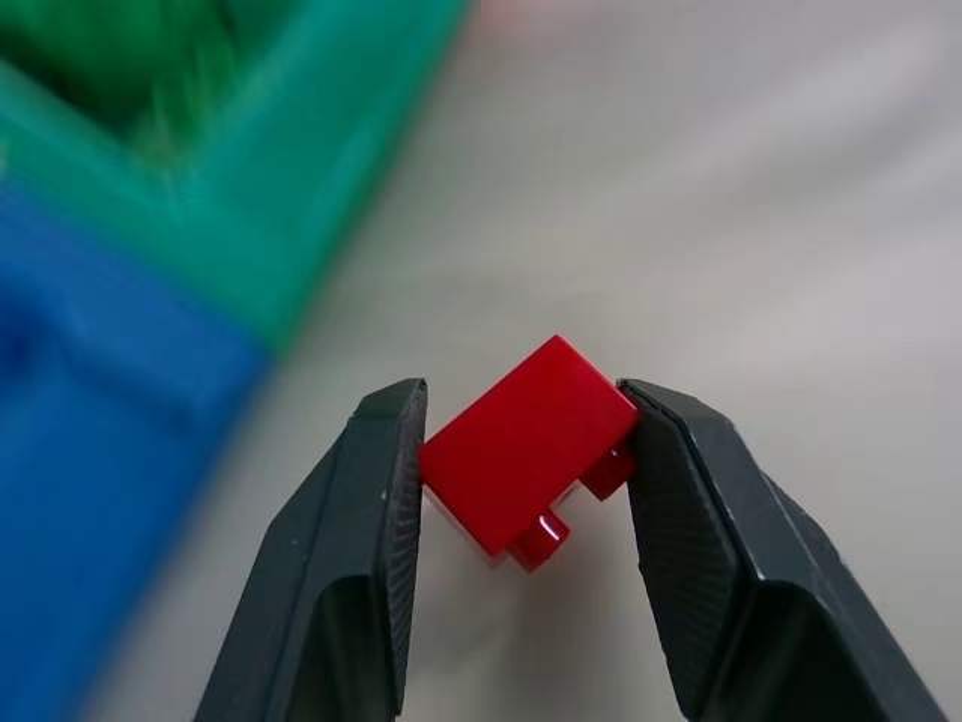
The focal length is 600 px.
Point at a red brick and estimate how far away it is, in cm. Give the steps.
Pixel: (526, 444)
Endpoints: (460, 526), (607, 379)
Span in pixels = √((607 − 460)² + (526 − 379)²) = 208 px
Physical span ≈ 3.3 cm
Distance from the camera = focal length × physical span ÷ span in pixels = 600 × 3.3 ÷ 208 = 9.5 cm
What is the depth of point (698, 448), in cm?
7.4
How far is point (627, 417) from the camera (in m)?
0.09
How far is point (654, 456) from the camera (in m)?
0.09
